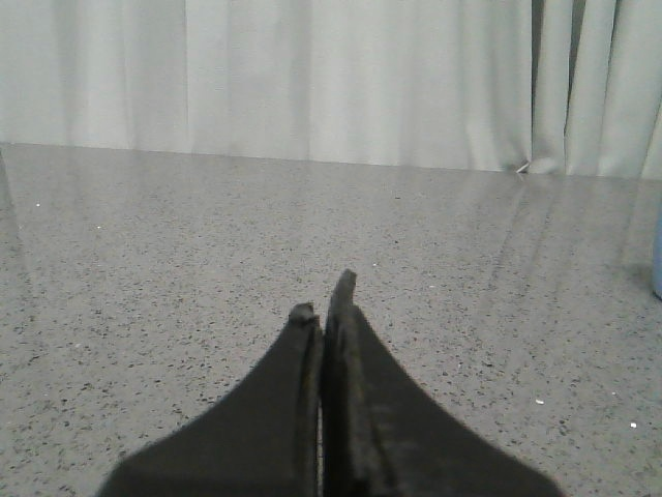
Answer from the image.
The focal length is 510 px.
Operator: Report the depth value at the spot at x=422, y=307. In cm, please.
Robot: 35.4 cm
Operator: How far is it from the spot at x=610, y=255 over to the spot at x=422, y=307 in cm?
Robot: 22.7 cm
Operator: Range to the spot at x=610, y=255 in cm?
Robot: 47.0 cm
Operator: Depth reading at the spot at x=395, y=227 in cm?
Robot: 51.3 cm
Operator: What's the distance to the spot at x=561, y=270 from the camera position in cm?
Robot: 43.0 cm
Operator: The spot at x=530, y=296 to the spot at x=395, y=227, how far in cm?
Robot: 16.6 cm
Operator: What is the distance between the camera and the spot at x=174, y=127 in cm?
Robot: 76.8 cm
Operator: What's the z-distance of the spot at x=87, y=268 from the camera in cm?
Robot: 38.4 cm
